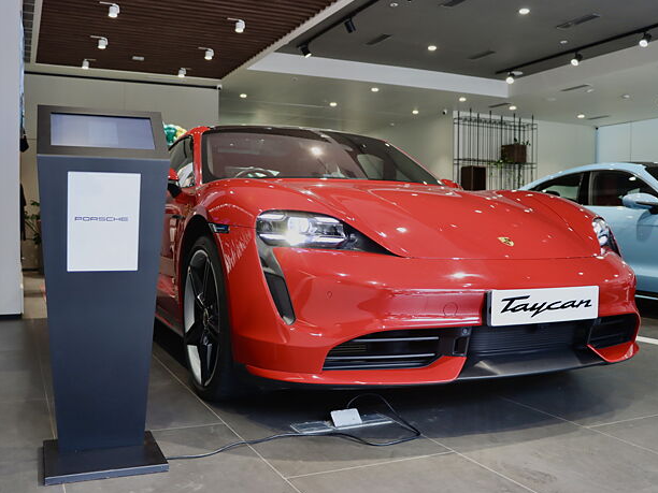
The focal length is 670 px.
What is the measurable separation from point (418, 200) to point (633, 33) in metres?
9.67

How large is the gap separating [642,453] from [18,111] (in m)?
4.42

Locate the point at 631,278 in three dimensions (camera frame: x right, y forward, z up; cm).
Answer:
(116, 258, -12)

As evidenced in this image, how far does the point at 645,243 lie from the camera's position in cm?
480

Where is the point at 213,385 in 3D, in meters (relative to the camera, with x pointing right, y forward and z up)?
(-0.44, 2.53, -0.52)

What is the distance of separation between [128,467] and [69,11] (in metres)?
7.06

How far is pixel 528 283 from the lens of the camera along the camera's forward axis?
2.24 metres

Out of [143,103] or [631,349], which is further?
[143,103]

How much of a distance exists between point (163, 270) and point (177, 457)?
4.85 feet

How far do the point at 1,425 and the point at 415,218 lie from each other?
5.31ft

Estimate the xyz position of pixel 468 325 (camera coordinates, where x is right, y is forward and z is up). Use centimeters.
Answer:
(45, 217, -26)

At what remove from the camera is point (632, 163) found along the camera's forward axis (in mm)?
5232

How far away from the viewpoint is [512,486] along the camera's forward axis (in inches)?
72.5

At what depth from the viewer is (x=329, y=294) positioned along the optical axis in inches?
83.3

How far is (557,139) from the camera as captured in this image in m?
17.6

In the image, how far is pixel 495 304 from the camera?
2165 mm

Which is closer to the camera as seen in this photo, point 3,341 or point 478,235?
point 478,235

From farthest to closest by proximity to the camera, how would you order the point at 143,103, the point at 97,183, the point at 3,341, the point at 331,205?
the point at 143,103 > the point at 3,341 > the point at 331,205 > the point at 97,183

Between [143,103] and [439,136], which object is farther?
[439,136]

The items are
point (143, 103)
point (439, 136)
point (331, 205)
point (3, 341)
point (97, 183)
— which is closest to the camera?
point (97, 183)

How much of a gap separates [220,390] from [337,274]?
712mm

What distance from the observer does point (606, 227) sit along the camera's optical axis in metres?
2.81

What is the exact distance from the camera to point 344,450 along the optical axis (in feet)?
6.90
